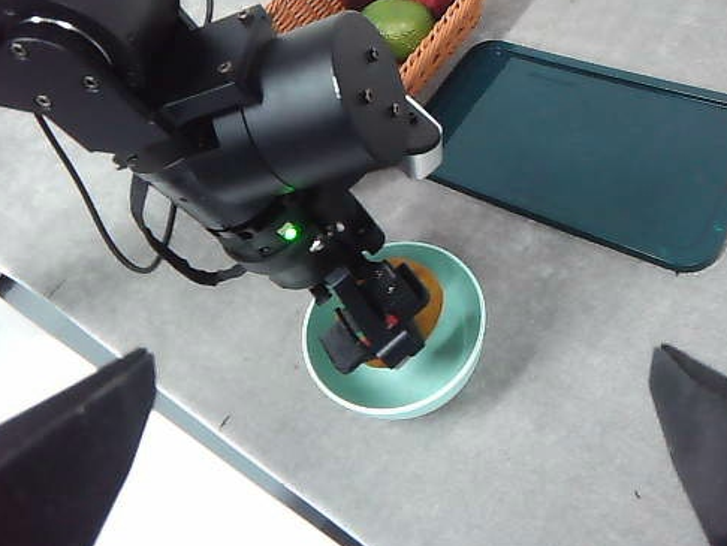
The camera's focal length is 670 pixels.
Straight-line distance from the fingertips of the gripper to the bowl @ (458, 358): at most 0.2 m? No.
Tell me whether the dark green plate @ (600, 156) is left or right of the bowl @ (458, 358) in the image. Right.
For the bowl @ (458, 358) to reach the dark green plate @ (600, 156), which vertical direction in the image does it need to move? Up.
